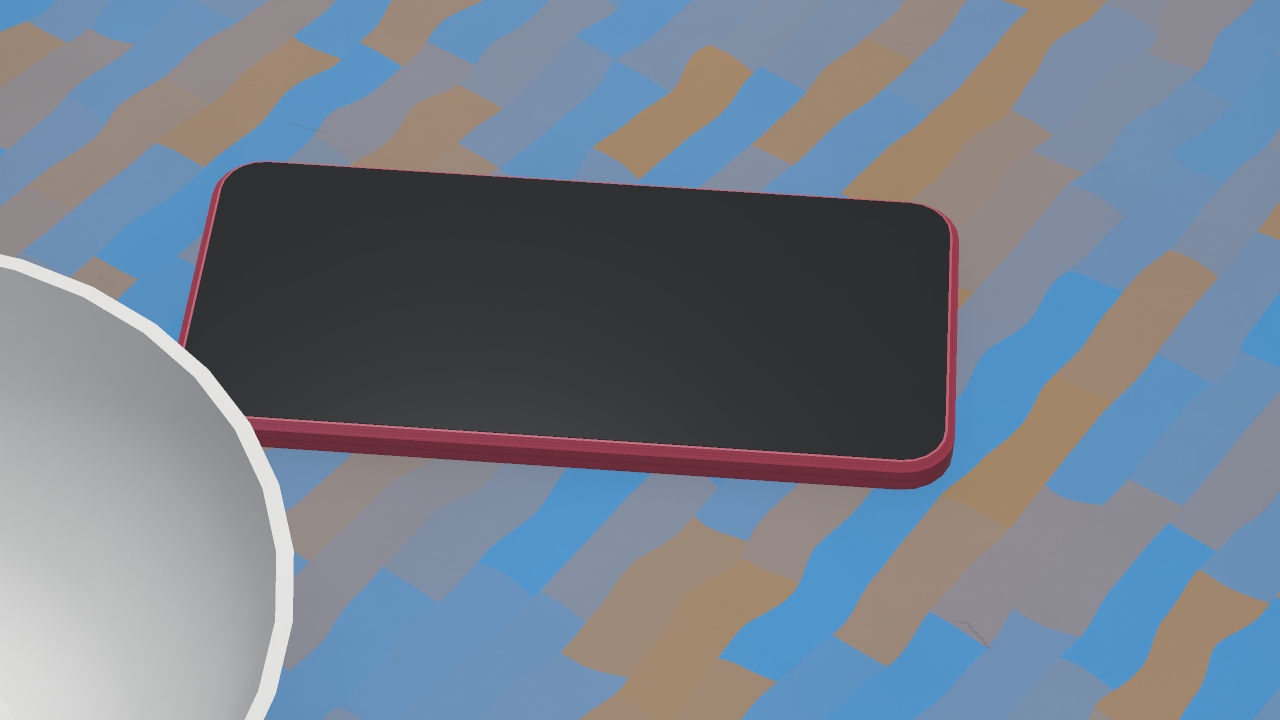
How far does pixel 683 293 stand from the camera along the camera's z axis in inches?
27.60

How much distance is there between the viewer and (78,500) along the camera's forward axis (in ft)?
2.11

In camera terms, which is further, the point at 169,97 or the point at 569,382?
the point at 169,97

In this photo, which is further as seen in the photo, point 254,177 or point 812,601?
point 254,177

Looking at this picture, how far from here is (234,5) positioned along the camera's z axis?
0.77 m

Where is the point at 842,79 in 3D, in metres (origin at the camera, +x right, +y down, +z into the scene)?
(0.044, -0.061, 0.757)

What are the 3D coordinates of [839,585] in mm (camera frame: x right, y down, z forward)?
(38, 43, 661)

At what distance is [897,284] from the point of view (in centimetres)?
70.3

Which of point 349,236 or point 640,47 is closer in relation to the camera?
point 349,236

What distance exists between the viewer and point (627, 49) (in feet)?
2.50

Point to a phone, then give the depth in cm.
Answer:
(581, 323), 69.5 cm

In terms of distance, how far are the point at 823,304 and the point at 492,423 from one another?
73mm

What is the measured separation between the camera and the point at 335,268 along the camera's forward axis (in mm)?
705

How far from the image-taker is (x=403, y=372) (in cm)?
68.5

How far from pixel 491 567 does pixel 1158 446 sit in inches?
5.30

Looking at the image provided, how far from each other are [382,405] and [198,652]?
82 mm

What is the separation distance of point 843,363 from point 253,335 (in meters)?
0.12

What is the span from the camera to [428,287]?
27.61 inches
